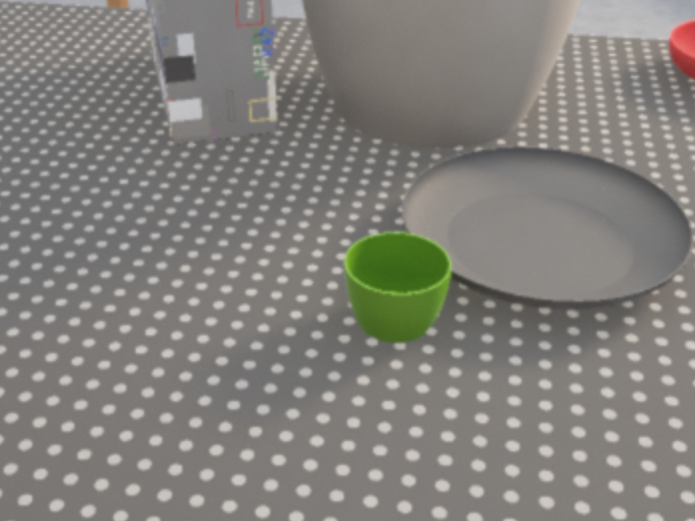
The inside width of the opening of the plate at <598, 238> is 16.7cm.
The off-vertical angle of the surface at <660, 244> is 67°.
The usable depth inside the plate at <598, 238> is 1.9cm.
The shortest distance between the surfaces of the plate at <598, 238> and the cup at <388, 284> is 0.7cm.
